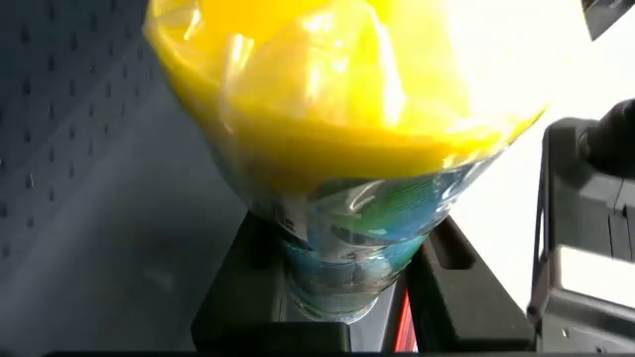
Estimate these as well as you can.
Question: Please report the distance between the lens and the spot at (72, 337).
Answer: 9.0 in

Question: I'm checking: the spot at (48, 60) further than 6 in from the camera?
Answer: yes

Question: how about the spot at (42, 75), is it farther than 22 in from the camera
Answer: no

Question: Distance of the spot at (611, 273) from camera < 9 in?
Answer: no

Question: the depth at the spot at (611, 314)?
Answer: 13.7 in

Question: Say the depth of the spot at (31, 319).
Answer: 9.2 in

